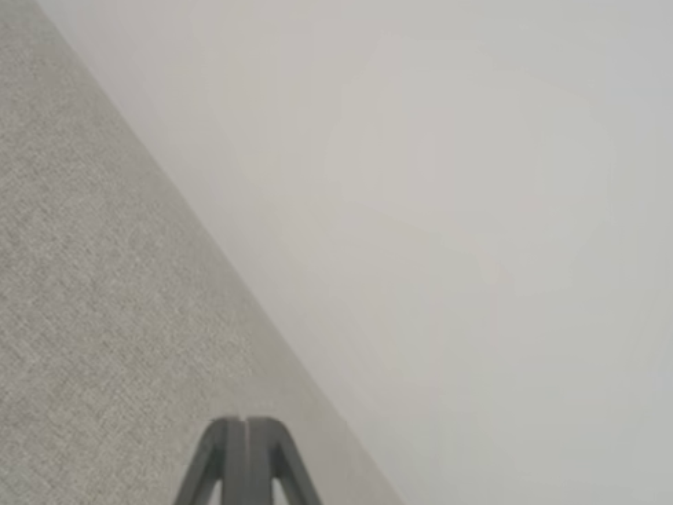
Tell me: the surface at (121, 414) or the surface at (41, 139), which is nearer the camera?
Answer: surface at (121, 414)
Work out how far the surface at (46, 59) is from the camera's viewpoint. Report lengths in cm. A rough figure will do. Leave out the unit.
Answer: 36
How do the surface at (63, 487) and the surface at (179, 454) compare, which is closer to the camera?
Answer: surface at (63, 487)
